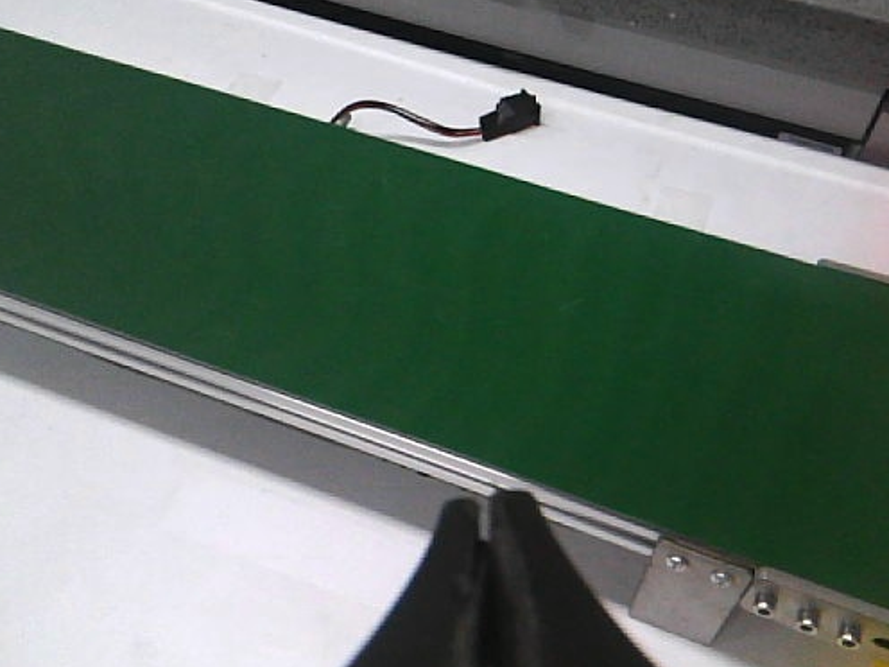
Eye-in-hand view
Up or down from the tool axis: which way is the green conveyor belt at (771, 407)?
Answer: In the gripper's own frame, the vertical direction toward the green conveyor belt at (771, 407) is down.
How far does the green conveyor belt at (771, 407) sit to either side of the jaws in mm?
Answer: Laterally, the green conveyor belt lies away from the gripper tips by 108 millimeters to the right.
